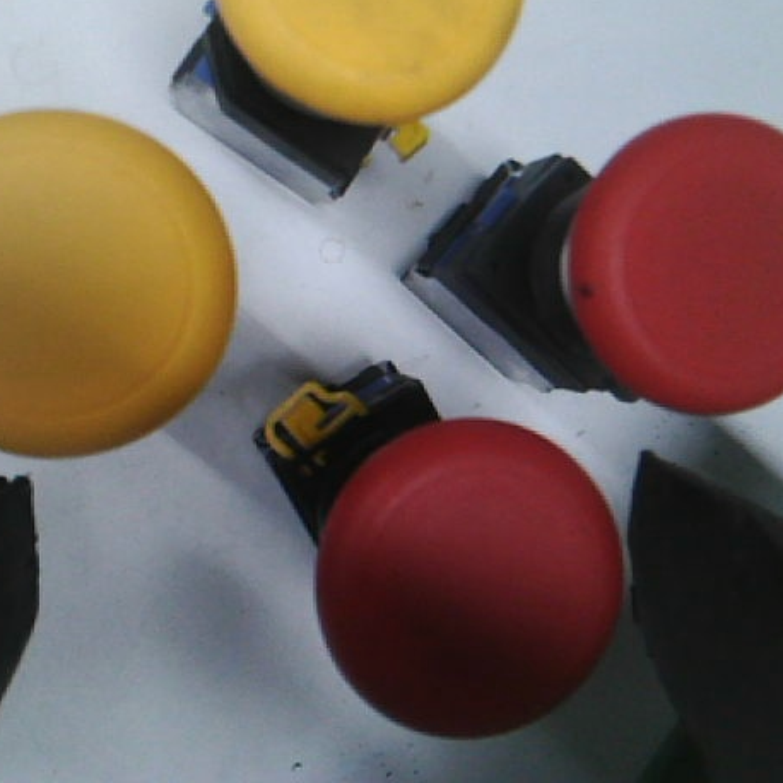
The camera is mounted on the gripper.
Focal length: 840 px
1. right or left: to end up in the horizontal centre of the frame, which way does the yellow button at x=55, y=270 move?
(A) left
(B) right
B
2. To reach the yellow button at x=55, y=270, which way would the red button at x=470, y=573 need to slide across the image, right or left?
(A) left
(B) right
A
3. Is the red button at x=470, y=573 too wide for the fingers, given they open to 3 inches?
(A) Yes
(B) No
B
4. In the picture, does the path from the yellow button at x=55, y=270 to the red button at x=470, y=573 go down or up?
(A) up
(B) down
B
